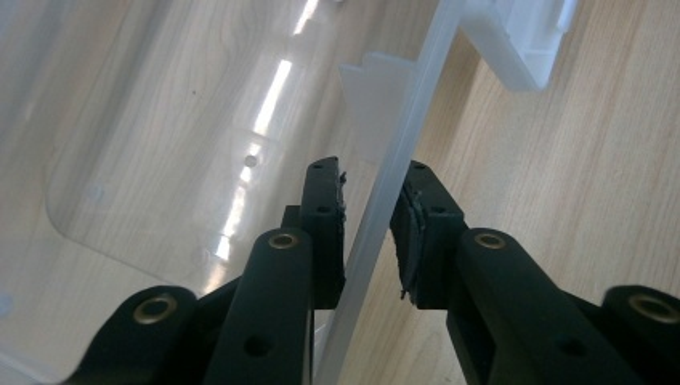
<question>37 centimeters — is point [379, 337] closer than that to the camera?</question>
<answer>yes</answer>
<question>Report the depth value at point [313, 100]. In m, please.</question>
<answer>0.182 meters</answer>
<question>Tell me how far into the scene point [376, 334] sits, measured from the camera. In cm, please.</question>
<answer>16.2 centimeters</answer>
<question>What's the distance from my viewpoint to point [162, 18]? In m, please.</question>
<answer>0.197 meters</answer>
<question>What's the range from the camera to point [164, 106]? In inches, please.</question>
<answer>7.5 inches</answer>
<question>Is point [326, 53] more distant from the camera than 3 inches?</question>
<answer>yes</answer>
